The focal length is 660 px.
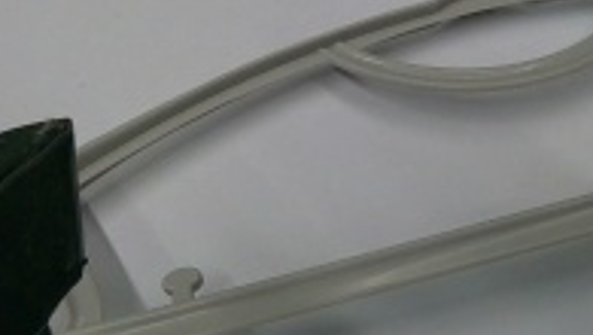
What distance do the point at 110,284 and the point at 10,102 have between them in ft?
0.298

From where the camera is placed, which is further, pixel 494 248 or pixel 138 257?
pixel 138 257

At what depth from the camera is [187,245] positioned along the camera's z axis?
7.94 inches

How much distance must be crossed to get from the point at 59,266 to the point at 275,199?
0.127 m

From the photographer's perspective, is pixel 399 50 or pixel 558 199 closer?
pixel 558 199

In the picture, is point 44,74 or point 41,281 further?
point 44,74

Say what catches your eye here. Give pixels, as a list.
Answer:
- hanger (478, 16)

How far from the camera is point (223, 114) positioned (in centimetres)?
22.8

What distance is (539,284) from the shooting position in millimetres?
180

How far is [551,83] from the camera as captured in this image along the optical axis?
0.709ft

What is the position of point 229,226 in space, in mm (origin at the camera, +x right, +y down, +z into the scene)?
(-20, 17, 203)

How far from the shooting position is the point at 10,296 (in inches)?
2.88

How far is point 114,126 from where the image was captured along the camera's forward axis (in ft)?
0.761

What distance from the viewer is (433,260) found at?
0.180m

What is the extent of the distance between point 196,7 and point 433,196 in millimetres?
125

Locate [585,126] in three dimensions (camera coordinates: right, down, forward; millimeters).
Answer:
(92, -13, 205)

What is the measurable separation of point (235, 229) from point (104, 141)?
2.19 inches

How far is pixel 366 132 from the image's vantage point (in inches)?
8.50
